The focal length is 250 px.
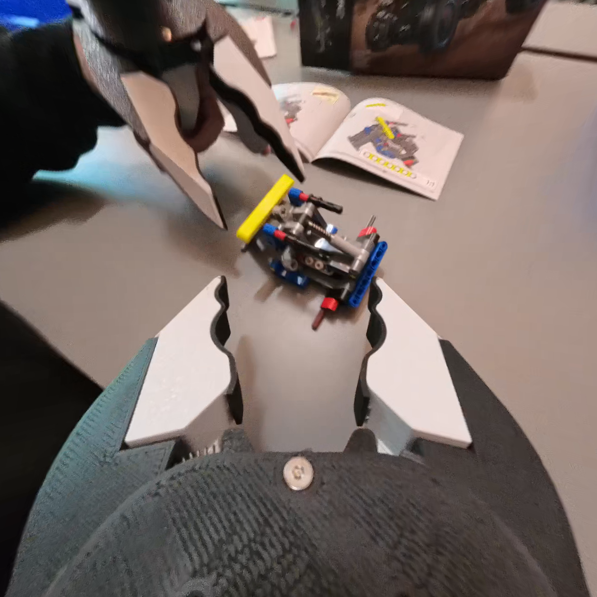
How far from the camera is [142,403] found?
6.6 cm

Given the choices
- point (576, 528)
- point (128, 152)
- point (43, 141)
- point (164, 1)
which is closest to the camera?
point (576, 528)

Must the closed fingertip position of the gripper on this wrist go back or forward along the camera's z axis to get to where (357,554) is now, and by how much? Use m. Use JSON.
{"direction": "back", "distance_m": 0.113}

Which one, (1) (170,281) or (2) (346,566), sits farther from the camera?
(1) (170,281)

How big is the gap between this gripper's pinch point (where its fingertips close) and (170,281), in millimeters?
124

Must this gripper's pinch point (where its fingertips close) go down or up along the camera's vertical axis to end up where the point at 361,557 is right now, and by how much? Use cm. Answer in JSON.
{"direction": "down", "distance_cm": 5.6}

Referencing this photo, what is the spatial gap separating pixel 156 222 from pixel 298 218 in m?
0.160

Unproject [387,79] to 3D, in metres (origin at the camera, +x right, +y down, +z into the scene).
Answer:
(0.117, -0.286, 0.327)

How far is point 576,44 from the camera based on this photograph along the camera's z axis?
1.087ft

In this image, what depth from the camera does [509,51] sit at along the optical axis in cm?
28.2

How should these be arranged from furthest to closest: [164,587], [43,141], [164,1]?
1. [43,141]
2. [164,1]
3. [164,587]

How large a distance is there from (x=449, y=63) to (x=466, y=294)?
12.08 inches

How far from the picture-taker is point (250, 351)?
181 mm

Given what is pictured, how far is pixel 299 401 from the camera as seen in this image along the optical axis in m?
0.165

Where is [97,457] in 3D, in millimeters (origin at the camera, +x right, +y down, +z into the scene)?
(-44, 35, 55)

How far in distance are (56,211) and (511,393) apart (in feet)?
1.392

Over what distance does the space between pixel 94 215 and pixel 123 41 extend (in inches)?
6.34

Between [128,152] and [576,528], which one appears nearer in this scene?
[576,528]

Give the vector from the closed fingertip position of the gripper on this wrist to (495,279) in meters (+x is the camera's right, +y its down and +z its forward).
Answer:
(0.152, 0.000, 0.041)

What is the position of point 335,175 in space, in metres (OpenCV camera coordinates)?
(0.038, -0.126, 0.256)

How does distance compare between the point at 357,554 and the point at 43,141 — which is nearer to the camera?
the point at 357,554

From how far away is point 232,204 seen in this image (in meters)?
0.248

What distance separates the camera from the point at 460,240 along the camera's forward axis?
212 mm

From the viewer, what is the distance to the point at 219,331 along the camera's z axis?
0.098m

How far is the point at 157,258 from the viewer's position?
0.224 metres

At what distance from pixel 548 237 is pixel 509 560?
257mm
